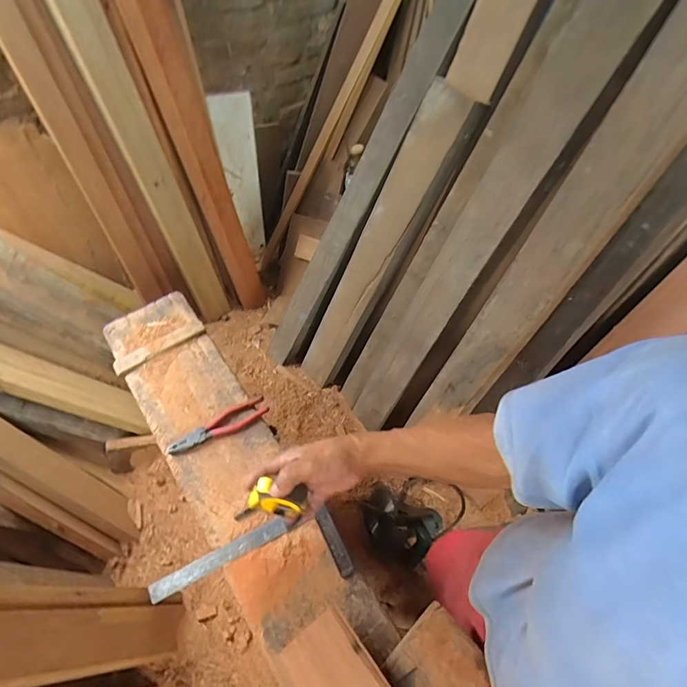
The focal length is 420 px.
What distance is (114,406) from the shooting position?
3.755ft

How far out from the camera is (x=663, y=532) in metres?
0.224

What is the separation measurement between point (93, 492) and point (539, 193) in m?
1.252

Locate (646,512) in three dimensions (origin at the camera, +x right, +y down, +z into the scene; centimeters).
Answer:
(16.9, 9.4, 23.4)

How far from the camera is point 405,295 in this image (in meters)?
1.133

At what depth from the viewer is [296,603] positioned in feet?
2.131

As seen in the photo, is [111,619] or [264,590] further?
[111,619]

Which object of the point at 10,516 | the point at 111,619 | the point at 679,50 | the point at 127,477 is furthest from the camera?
the point at 127,477

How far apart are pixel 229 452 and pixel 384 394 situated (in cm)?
62.1

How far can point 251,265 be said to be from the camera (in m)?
1.569

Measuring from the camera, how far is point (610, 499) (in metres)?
0.261

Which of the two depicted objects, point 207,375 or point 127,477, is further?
point 127,477

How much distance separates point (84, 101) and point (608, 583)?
4.267 feet

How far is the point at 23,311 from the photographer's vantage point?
40.37 inches

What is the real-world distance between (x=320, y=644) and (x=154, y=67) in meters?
1.241

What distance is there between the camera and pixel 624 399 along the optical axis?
25.5 centimetres

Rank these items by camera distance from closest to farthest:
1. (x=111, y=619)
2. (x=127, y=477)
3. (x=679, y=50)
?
1. (x=679, y=50)
2. (x=111, y=619)
3. (x=127, y=477)

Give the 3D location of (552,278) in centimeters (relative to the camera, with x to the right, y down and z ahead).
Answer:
(40.4, -12.6, 81.4)

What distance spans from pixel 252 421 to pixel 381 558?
0.680m

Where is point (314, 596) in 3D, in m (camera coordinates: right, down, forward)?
(-0.045, 0.394, 0.656)

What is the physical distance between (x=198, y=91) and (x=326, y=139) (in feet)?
1.418

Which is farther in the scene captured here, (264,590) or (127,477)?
(127,477)

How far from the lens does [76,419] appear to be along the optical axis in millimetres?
1095
